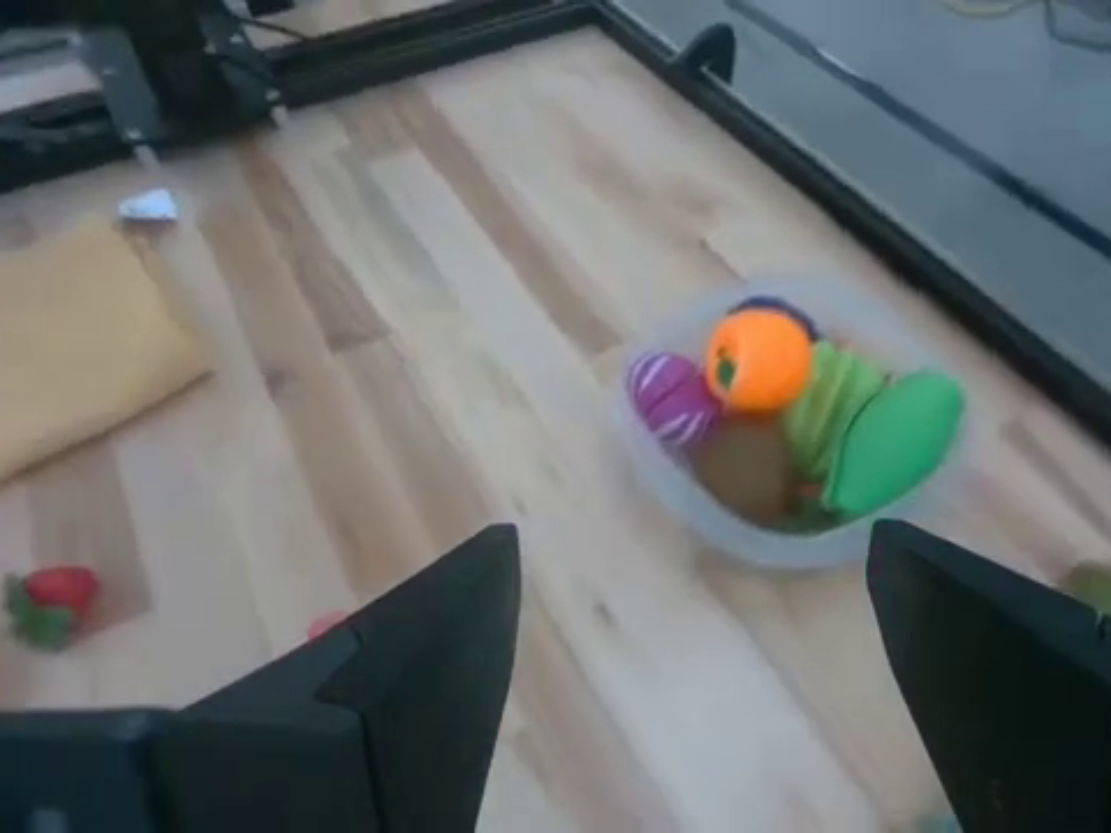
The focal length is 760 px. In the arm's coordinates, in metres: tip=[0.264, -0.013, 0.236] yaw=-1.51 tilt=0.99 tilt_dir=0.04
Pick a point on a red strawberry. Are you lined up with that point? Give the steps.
Red strawberry: at (49, 598)
Where the gripper would land, going straight down: (628, 823)
Error right in the image ≈ -0.269 m
Error up in the image ≈ 0.087 m
Image right, in the arm's axes = (cos(yaw), sin(yaw)) = (cos(-1.51), sin(-1.51)) = (0.061, -0.998)
Image up, in the arm's axes = (-sin(yaw), cos(yaw)) = (0.998, 0.061)
Move = error right × image right + error up × image up = -0.269 × (0.061, -0.998) + 0.087 × (0.998, 0.061) = (0.070, 0.274) m
Target = tip + move = (0.264, -0.013) + (0.070, 0.274) = (0.334, 0.261) m
Distance to move = √(0.070² + 0.274²) = 0.283 m
Lined up (within 0.02 m)? 0.283 ≥ 0.02, so no
